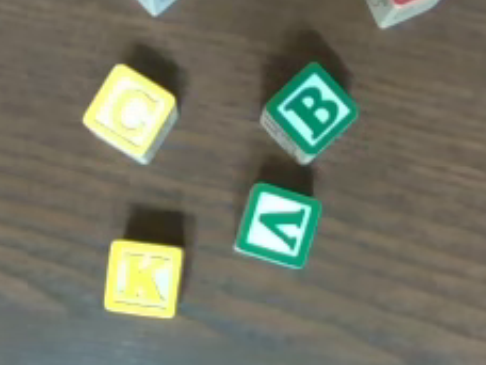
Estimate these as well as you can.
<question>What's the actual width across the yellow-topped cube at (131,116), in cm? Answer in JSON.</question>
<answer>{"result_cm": 3.3}</answer>
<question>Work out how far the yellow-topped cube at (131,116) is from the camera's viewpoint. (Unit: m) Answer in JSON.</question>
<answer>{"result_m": 0.291}</answer>
